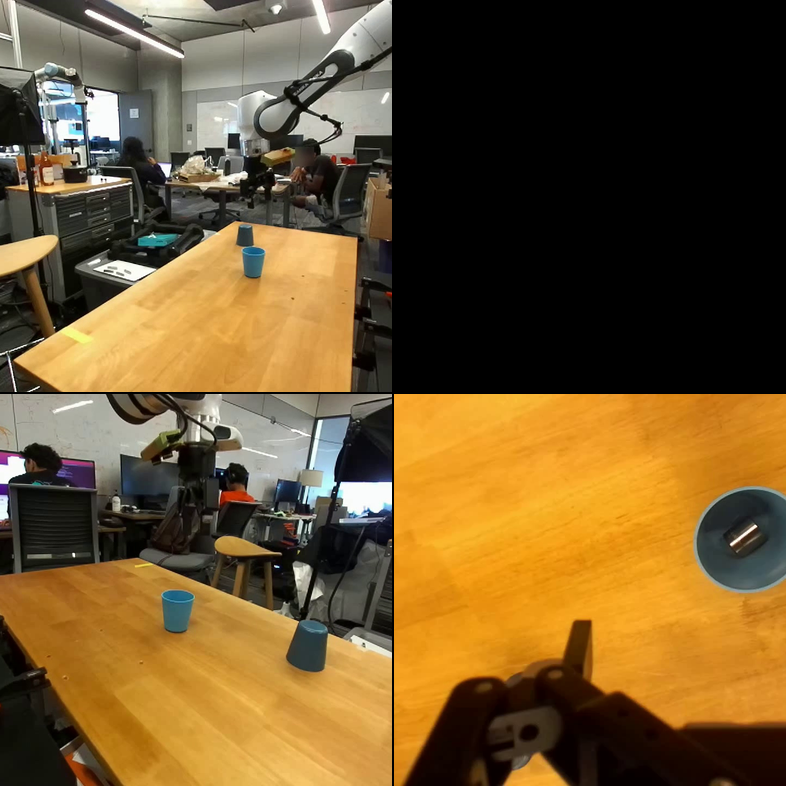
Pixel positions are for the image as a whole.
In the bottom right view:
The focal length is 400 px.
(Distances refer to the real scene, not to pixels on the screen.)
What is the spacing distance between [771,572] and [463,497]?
0.985ft

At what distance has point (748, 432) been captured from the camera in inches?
12.91

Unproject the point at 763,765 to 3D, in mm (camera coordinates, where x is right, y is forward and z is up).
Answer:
(36, 80, -37)

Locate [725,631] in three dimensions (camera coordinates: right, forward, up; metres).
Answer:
(0.135, 0.387, -0.041)

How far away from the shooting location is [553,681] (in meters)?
0.112

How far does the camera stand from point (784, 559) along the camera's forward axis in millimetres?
284

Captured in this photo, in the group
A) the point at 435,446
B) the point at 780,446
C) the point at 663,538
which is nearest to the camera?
the point at 780,446

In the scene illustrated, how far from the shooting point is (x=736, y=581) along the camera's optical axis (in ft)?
0.989

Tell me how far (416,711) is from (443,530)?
9.48 inches

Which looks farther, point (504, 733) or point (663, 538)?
point (663, 538)

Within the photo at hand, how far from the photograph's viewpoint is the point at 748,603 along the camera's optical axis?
0.372m

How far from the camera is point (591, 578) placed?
1.331 feet

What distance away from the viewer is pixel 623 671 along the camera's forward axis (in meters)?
0.431

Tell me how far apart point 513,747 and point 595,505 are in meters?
0.297

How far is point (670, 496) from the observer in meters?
0.361

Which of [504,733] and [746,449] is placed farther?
[746,449]

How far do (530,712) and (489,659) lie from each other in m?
0.374
